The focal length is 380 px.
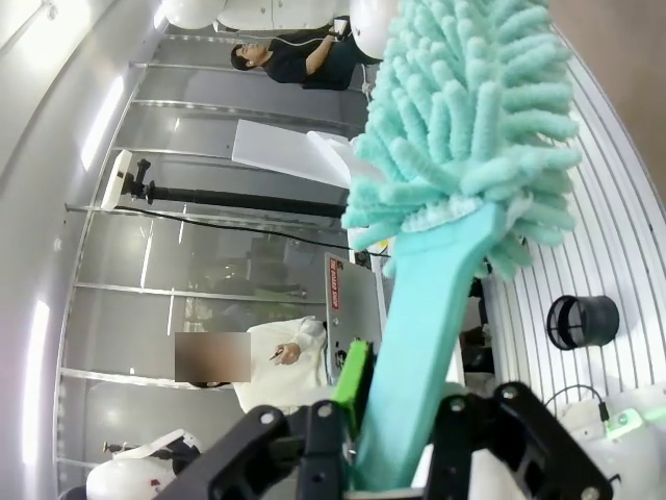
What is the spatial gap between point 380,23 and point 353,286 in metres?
0.66

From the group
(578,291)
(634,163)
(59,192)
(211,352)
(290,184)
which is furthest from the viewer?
(290,184)

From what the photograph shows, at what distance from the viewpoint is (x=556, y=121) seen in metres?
0.09

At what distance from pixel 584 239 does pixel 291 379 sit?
4.001 feet

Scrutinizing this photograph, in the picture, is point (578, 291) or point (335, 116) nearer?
point (578, 291)

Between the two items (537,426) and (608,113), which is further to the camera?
(608,113)

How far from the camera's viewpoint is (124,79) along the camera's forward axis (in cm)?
276.2

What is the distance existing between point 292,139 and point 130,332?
195.6 cm

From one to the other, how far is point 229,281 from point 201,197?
2302 millimetres

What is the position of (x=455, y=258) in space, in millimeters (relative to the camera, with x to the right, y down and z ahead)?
(36, 0, 101)

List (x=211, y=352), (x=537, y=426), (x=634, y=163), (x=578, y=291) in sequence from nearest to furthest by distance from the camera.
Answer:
(x=537, y=426), (x=634, y=163), (x=578, y=291), (x=211, y=352)

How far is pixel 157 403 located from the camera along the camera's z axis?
2183mm

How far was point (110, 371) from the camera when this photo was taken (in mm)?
2161

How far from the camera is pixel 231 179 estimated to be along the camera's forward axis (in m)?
3.01

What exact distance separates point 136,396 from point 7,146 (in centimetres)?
171.2

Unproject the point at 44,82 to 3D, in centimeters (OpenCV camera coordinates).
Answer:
(-161.6, -101.7, 156.4)

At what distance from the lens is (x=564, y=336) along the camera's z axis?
1.536 feet

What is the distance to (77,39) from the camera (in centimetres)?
178.0

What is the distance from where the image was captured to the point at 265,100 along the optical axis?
132.49 inches

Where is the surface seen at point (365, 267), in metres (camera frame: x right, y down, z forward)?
(0.120, 0.021, 1.117)

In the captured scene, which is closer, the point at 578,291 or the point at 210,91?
the point at 578,291

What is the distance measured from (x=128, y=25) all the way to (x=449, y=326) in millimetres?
3683

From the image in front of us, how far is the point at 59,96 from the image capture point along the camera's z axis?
6.087 ft
